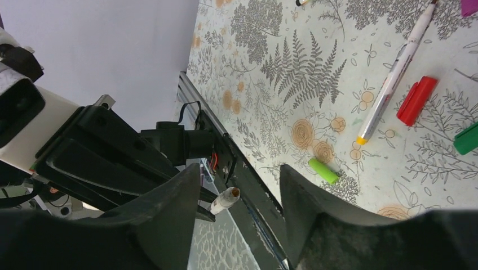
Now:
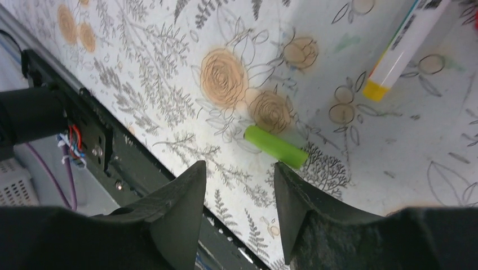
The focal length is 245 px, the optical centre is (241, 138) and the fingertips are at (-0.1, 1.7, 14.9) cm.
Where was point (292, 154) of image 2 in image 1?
[332, 175]
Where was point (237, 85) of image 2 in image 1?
[309, 137]
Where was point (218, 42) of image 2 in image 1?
[302, 116]
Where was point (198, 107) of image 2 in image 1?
[288, 147]
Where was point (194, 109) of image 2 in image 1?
[286, 148]
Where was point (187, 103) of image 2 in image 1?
[283, 145]
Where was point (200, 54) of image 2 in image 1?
[293, 121]
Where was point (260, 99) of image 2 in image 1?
[319, 145]
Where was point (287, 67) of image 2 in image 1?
[332, 130]
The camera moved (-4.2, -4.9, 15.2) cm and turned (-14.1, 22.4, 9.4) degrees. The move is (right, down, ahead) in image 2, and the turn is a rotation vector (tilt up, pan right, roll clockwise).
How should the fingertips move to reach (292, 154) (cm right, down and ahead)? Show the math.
Match in image 1: (332, 175)
Lens distortion: small
Without the rotation = (332, 175) rotated by (14.1, -22.4, -9.4) degrees = (232, 107)
Shift in x = 232 - 292 = -60 px
Pixels from centre = 232 - 241 = -9 px
Depth = (focal length · move right - pixels from centre · move ahead) / shift = (245 · (-4.2) - (-9) · 15.2) / (-60) = (-1029 - (-136.8)) / (-60) = -892.2 / (-60) = 14.9 cm
Right of the camera = (x - centre x) · depth / focal length = (292 - 241) · 14.9 / 245 = 3.1 cm
Down from the camera = (y - centre y) · depth / focal length = (154 - 138) · 14.9 / 245 = 1.0 cm
Offset = (right, down, depth) - fingertips = (3.1, 1.0, 14.9) - (-0.1, 1.7, 14.9) = (3.2, -0.7, 0.0) cm
If I closed now, would that point be between the fingertips? maybe
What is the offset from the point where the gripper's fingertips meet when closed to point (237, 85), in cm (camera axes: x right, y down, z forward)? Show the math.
Match in image 1: (309, 137)
Lens distortion: small
Without the rotation = (309, 137) rotated by (14.1, -22.4, -9.4) degrees = (206, 72)
Shift in x = 206 - 237 = -31 px
Pixels from centre = 206 - 241 = -35 px
Depth = (focal length · move right - pixels from centre · move ahead) / shift = (245 · (-4.2) - (-35) · 15.2) / (-31) = (-1029 - (-532)) / (-31) = -497 / (-31) = 16.0 cm
Right of the camera = (x - centre x) · depth / focal length = (237 - 241) · 16.0 / 245 = -0.3 cm
Down from the camera = (y - centre y) · depth / focal length = (85 - 138) · 16.0 / 245 = -3.5 cm
Offset = (right, down, depth) - fingertips = (-0.3, -3.5, 16.0) - (-0.1, 1.7, 14.9) = (-0.2, -5.2, 1.1) cm
If I closed now, would that point be between the fingertips? no
